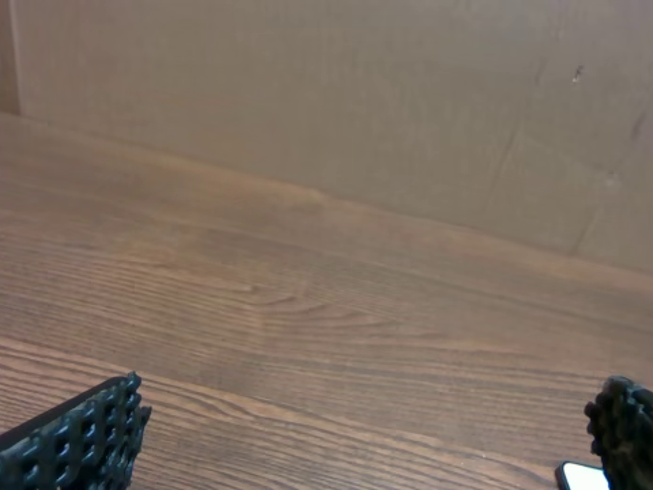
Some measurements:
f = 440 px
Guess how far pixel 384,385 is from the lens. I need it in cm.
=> The camera is 33.3 centimetres from pixel 384,385.
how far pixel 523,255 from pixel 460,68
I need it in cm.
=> Roughly 25.4 centimetres in a straight line.
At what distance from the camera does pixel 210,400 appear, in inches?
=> I'd estimate 11.6 inches.
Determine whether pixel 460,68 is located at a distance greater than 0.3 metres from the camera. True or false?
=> true
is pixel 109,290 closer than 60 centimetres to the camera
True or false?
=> true
